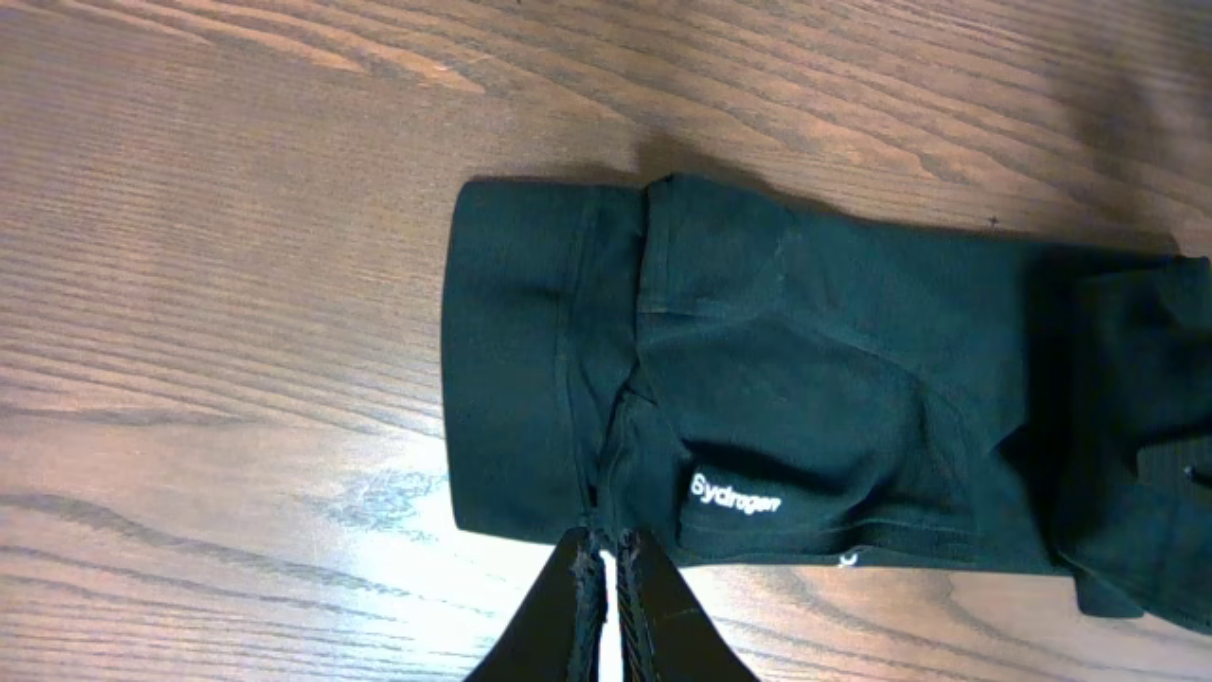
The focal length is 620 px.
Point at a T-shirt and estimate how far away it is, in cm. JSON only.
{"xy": [784, 385], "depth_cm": 32.3}
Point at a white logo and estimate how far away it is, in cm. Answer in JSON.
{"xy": [712, 493], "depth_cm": 30.7}
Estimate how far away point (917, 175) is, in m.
0.341
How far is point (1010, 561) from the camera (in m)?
0.335
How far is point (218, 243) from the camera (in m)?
0.300
